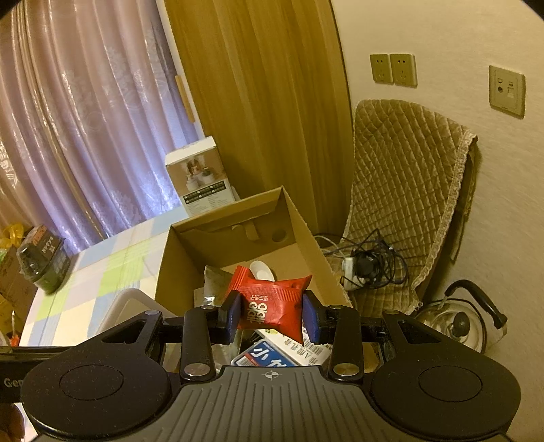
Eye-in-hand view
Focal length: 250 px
the red packet at pixel (272, 303) depth estimate:
0.134m
farther target (point (463, 90), point (429, 347)):
point (463, 90)
point (235, 165) camera depth:
0.771m
foreground pick, point (199, 356) vs point (400, 206):
point (199, 356)
measured distance point (199, 356) to the red packet at pixel (272, 303):
0.073m
point (347, 328) depth estimate:
0.080m
depth of point (187, 380):
0.054m
